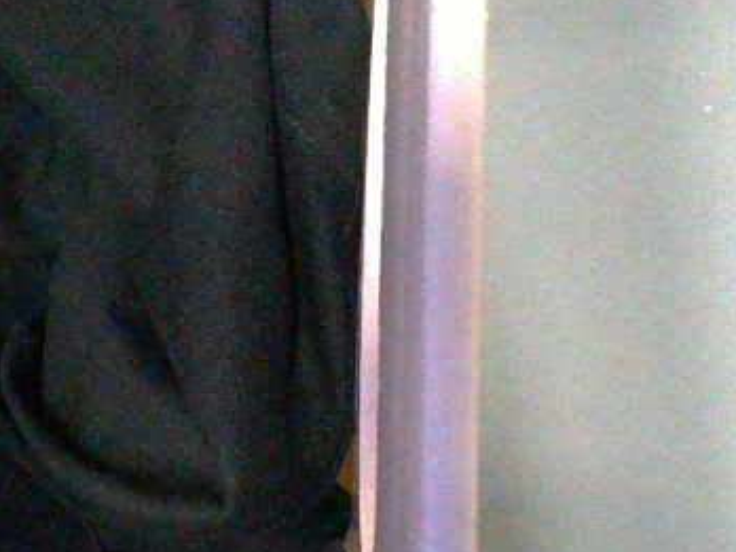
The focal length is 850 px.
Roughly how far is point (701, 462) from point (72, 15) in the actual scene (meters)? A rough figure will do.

0.32 meters

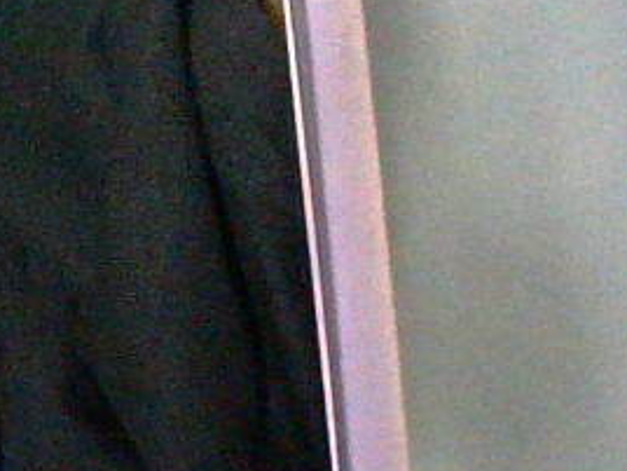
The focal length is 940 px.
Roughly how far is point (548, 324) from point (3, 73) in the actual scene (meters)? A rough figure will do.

0.19 meters

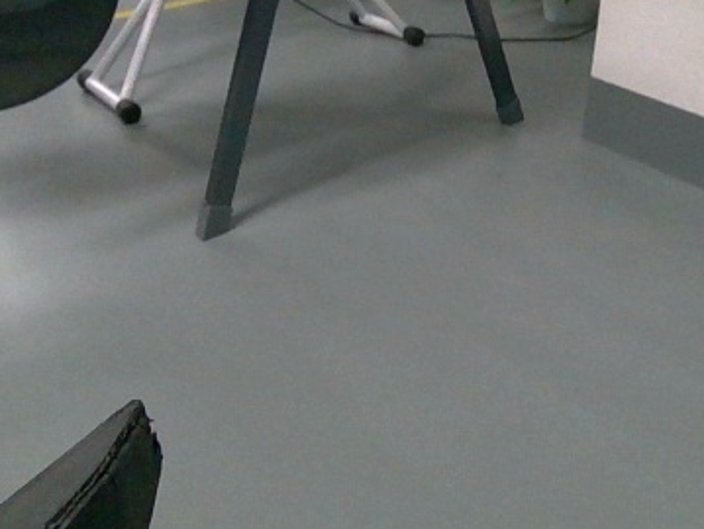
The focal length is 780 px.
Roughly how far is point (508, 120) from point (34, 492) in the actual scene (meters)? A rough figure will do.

1.43 meters

